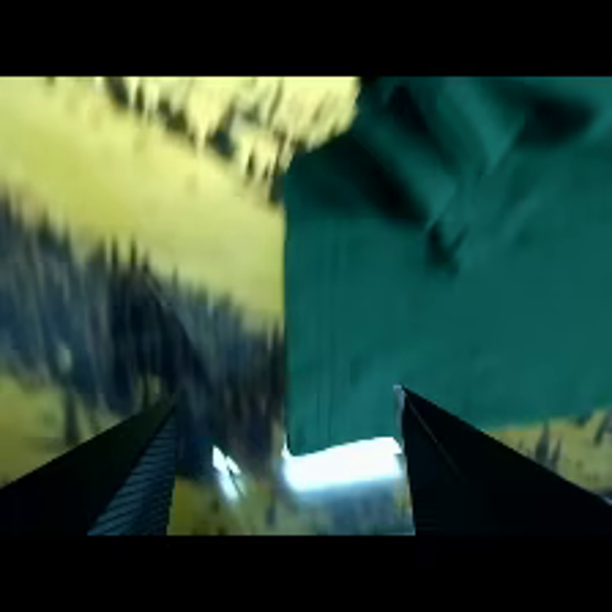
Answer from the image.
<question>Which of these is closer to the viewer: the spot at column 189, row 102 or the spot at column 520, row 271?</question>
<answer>The spot at column 189, row 102</answer>
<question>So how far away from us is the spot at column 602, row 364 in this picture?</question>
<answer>377 mm</answer>
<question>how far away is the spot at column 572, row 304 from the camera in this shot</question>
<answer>348 mm</answer>
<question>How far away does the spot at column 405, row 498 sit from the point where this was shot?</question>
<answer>390 mm</answer>
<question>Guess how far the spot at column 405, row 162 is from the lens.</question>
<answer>284 mm</answer>
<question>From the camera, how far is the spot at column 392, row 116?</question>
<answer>274 mm</answer>
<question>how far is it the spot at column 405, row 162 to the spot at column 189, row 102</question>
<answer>96 mm</answer>
